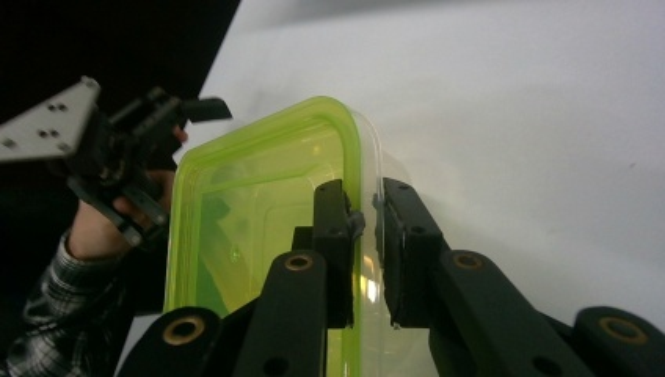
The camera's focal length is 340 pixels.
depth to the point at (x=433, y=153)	6.5in.
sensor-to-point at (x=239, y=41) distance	17.2in.
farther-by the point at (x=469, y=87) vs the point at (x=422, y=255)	3.3in.
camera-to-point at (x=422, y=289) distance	3.1in.
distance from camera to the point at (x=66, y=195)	40.3in.
